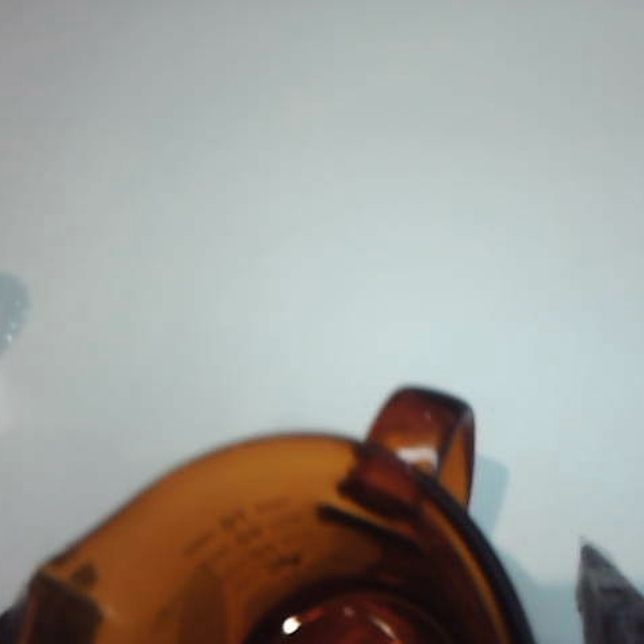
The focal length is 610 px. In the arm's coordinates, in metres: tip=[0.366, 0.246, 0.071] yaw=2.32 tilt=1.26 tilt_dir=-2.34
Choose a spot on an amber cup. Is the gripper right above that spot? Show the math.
Amber cup: pixel (294, 537)
Where the gripper would land: (338, 557)
Gap right in the picture ≈ -0.007 m
Gap up in the picture ≈ 0.003 m
Picture right, in the arm's axes = (cos(yaw), sin(yaw)) = (cos(2.32), sin(2.32)) = (-0.681, 0.732)
Picture up, in the arm's axes = (-sin(yaw), cos(yaw)) = (-0.732, -0.681)
Move = gap right * picture right + gap up * picture up = -0.007 * (-0.681, 0.732) + 0.003 * (-0.732, -0.681) = (0.003, -0.007) m
Goal = tip + move = (0.366, 0.246) + (0.003, -0.007) = (0.369, 0.239) m
Length of the move = sqrt(0.003^2 + (-0.007)^2) = 0.008 m
Lined up (within 0.02 m)? 0.008 < 0.02, so yes
